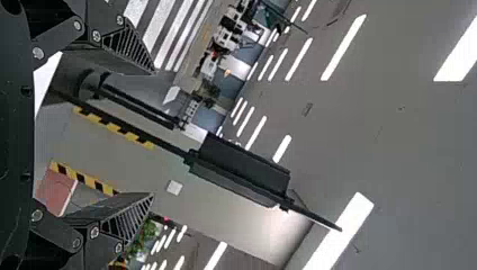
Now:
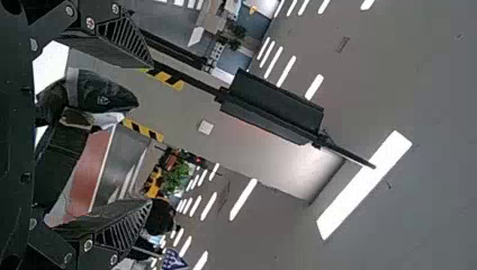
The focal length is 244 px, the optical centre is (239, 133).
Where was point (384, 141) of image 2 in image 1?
[348, 202]
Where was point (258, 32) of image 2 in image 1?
[231, 92]
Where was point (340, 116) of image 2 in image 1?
[308, 176]
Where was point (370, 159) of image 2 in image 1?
[337, 221]
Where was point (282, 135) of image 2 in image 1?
[251, 197]
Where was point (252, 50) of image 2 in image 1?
[226, 108]
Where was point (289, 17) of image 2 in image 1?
[260, 81]
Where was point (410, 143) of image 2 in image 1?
[372, 204]
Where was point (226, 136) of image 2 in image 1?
[195, 197]
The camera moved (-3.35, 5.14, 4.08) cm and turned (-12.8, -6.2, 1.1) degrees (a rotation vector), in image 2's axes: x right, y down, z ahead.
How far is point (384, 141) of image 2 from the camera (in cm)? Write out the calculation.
In image 1: (348, 202)
Lens distortion: small
With the camera's turn undone = (348, 202) rotated by (12.8, 6.2, -1.1) degrees = (377, 146)
Shift in x = 377 - 384 = -7 px, too small to triangulate
Depth by eye ≈ 219.7 cm
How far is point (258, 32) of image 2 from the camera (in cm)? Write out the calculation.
In image 1: (231, 92)
Lens distortion: small
With the camera's turn undone = (231, 92) rotated by (12.8, 6.2, -1.1) degrees = (257, 32)
Shift in x = 257 - 258 = -1 px, too small to triangulate
Depth by eye ≈ 997.7 cm
